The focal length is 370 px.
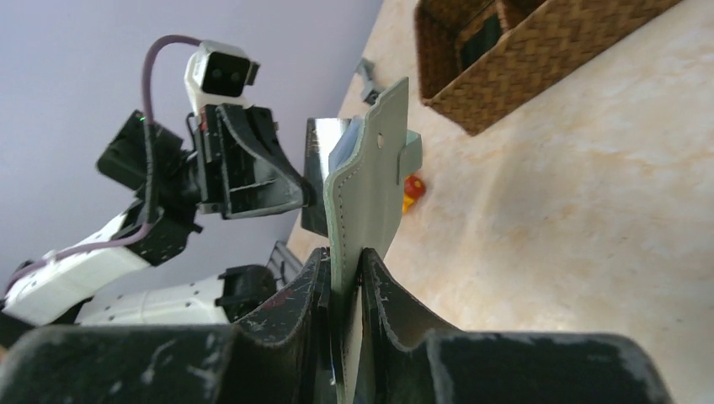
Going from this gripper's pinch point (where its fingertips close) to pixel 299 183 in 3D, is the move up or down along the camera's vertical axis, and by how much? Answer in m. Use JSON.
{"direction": "up", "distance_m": 0.036}

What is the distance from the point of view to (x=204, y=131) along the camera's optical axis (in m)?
0.313

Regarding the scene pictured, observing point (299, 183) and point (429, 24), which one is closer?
point (299, 183)

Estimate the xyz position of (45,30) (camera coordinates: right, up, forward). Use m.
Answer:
(-0.530, 0.296, 0.612)

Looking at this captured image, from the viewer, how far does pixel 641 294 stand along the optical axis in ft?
0.775

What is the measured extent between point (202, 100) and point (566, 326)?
13.88 inches

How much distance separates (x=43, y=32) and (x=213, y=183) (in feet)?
1.874

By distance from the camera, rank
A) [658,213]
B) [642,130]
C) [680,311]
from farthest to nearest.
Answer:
[642,130], [658,213], [680,311]

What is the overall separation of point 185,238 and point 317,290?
0.349 m

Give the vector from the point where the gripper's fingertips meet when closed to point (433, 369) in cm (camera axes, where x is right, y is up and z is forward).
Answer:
(1.1, 0.5, -11.6)

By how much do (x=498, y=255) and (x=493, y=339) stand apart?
33.0cm

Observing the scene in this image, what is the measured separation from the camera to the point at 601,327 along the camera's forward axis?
24.9cm

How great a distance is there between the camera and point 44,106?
628 mm

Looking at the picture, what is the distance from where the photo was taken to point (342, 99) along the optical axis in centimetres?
86.2

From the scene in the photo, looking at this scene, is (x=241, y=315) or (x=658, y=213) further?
(x=241, y=315)

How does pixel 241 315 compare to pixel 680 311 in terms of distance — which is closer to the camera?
pixel 680 311

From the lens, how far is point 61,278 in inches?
16.38

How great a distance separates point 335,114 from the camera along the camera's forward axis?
33.98 inches

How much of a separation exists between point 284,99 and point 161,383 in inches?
32.61

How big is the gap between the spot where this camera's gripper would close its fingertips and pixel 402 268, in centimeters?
31.4

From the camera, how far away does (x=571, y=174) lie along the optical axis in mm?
304

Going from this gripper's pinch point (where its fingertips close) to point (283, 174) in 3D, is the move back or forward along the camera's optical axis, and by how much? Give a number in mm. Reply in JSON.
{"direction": "forward", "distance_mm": 134}

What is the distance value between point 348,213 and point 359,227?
1.2cm

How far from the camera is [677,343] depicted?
0.700 feet

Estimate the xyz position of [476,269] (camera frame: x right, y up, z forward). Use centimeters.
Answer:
(11.6, -6.4, 35.5)

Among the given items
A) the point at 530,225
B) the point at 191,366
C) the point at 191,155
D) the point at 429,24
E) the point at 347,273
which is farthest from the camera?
the point at 429,24

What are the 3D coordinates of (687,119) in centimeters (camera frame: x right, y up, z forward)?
(22.6, 5.8, 24.6)
